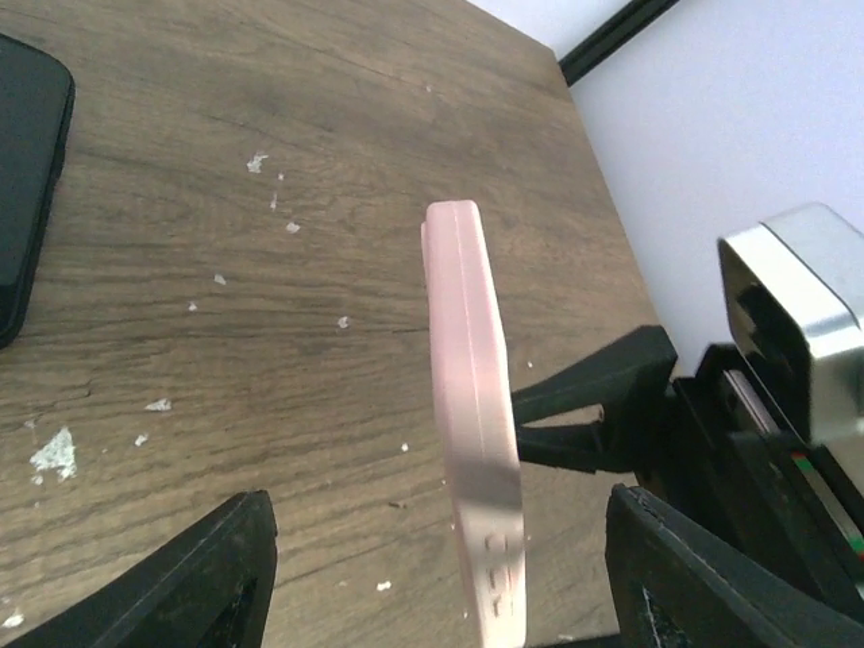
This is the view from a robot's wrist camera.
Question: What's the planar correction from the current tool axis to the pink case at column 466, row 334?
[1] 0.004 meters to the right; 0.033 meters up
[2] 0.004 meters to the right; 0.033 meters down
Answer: [1] 0.004 meters to the right; 0.033 meters up

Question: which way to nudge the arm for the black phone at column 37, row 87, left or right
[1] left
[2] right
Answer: [1] left

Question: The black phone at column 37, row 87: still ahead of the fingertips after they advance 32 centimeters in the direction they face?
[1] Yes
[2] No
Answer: [2] No

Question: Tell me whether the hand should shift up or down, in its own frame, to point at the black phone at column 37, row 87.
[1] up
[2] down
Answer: [1] up

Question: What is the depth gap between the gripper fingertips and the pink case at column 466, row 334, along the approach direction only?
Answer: 0.009 meters.

